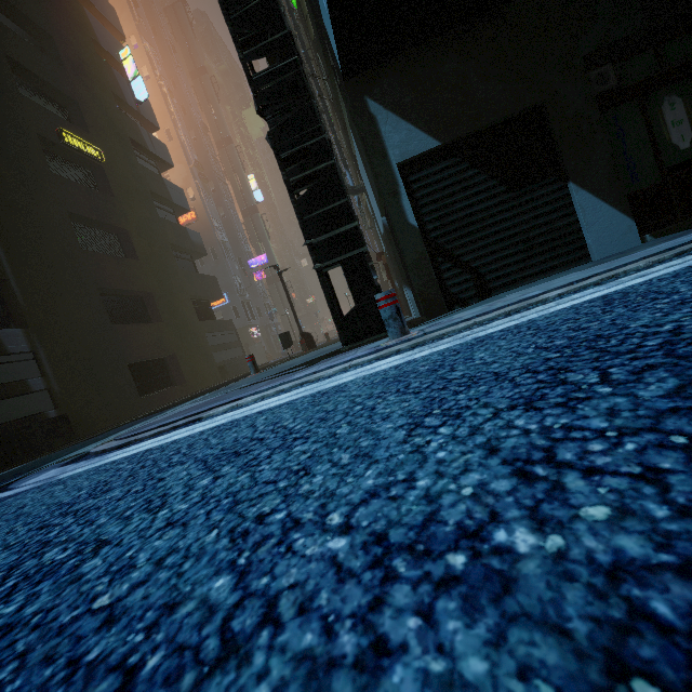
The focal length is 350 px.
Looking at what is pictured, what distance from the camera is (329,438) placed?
1284mm

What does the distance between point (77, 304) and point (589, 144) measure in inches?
577

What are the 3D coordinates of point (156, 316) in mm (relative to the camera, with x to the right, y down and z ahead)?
(-8792, -1378, 16031)

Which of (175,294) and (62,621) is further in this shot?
(175,294)

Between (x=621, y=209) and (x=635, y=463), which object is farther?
(x=621, y=209)

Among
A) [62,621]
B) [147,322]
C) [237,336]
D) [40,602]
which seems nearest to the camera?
[62,621]

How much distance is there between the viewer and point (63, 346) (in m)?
10.9

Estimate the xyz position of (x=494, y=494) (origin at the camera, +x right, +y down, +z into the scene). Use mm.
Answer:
(259, 259, 603)

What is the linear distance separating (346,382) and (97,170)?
758 inches

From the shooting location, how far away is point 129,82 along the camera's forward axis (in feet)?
66.4

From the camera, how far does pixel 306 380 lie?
3.46 m

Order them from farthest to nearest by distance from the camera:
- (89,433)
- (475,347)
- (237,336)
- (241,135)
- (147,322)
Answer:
(241,135) > (237,336) > (147,322) > (89,433) > (475,347)

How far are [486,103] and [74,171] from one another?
1709 cm

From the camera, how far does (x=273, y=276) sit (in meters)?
44.1

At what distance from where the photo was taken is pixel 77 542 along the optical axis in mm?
1147

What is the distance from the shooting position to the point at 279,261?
220 ft

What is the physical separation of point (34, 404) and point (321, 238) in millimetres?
9721

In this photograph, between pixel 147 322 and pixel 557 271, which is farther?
pixel 147 322

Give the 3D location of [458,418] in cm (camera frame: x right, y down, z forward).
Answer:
(33, 21, 101)

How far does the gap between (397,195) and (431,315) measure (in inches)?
78.8

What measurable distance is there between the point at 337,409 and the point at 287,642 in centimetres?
127

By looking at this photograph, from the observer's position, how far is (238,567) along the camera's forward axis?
0.67 m

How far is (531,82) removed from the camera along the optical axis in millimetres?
5141
